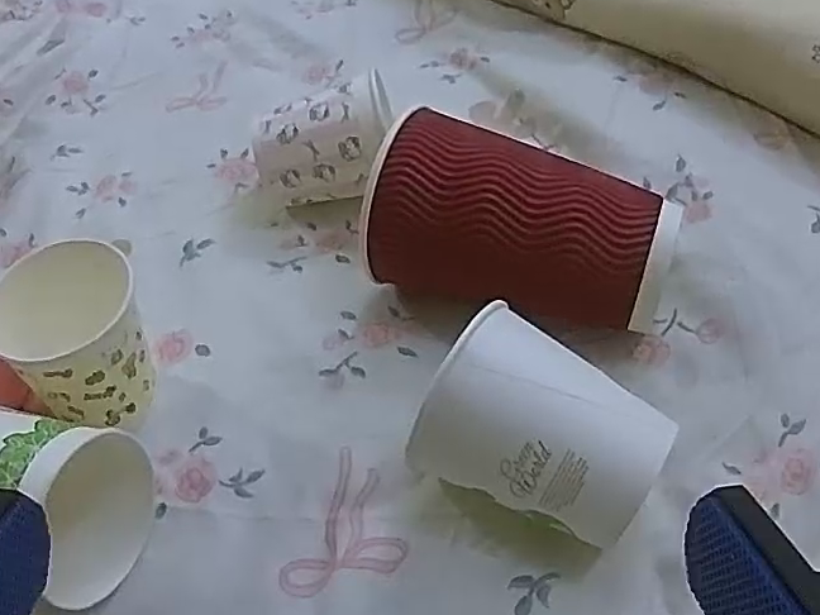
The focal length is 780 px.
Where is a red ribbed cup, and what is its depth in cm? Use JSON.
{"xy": [519, 223], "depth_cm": 31.6}
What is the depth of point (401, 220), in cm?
32.7
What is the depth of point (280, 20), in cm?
57.8
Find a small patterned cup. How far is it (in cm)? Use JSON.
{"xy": [315, 148], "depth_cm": 39.5}
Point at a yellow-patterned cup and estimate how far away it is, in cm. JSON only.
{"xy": [75, 332], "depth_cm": 30.1}
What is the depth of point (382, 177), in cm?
32.6
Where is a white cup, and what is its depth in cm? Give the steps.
Location: (543, 430)
Edges: (498, 504), (586, 361)
Apparent size = √((586 - 498)² + (504 - 361)²) = 168 px
Physical size ≈ 5.8 cm
Depth = focal length × physical size / apparent size = 780 × 5.8 / 168 = 26.9 cm
